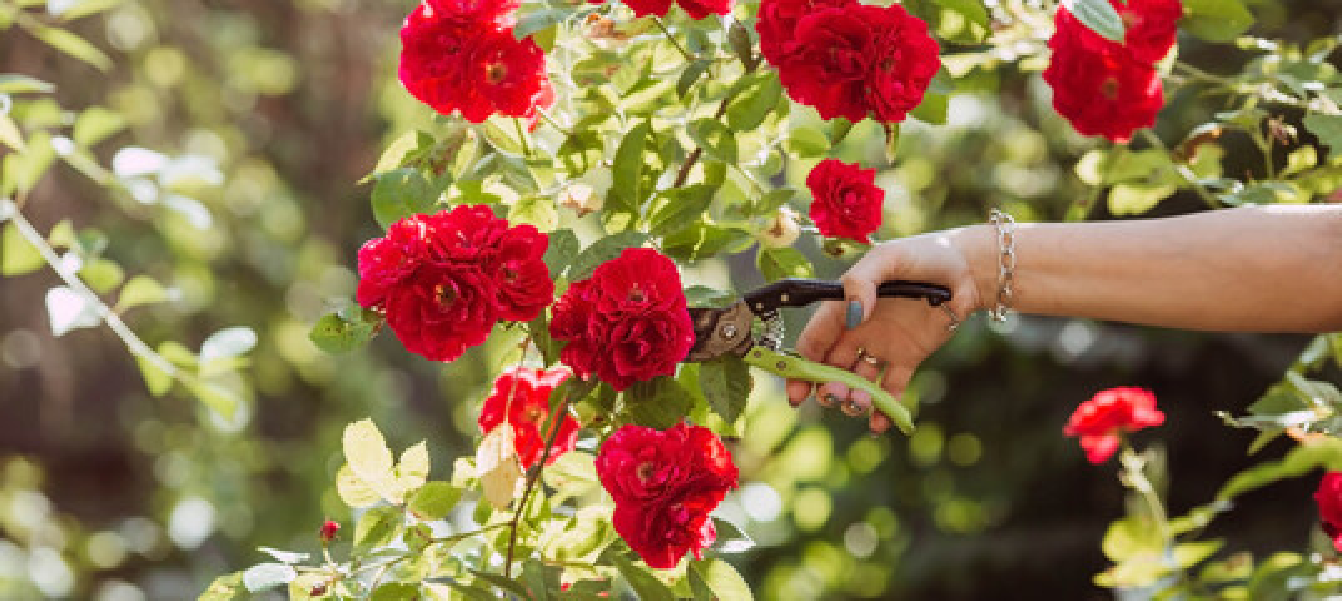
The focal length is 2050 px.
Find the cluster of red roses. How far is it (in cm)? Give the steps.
Location: (454, 279)
Edge pixels: (356, 294), (547, 269)
Size in the image = √((547 - 356)² + (294 - 269)²) = 193 px
True size ≈ 11.9 cm
Depth = focal length × true size / size in the image = 2050 × 11.9 / 193 = 126.4 cm
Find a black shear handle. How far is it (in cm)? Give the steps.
Location: (837, 294)
Edge pixels: (744, 296), (950, 291)
Size in the image = √((950 - 744)² + (296 - 291)²) = 206 px
True size ≈ 13.4 cm
Depth = focal length × true size / size in the image = 2050 × 13.4 / 206 = 133.3 cm
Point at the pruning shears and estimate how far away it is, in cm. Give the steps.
Location: (772, 334)
Edge pixels: (694, 326), (950, 299)
Size in the image = √((950 - 694)² + (326 - 299)²) = 257 px
True size ≈ 16.6 cm
Depth = focal length × true size / size in the image = 2050 × 16.6 / 257 = 132.4 cm
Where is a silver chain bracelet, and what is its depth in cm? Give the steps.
Location: (1005, 261)
Edge pixels: (1002, 321), (1005, 214)
Size in the image = √((1005 - 1002)² + (321 - 214)²) = 107 px
True size ≈ 7.5 cm
Depth = focal length × true size / size in the image = 2050 × 7.5 / 107 = 143.7 cm
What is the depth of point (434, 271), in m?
1.264
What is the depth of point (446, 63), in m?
1.350
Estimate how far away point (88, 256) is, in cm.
178.6
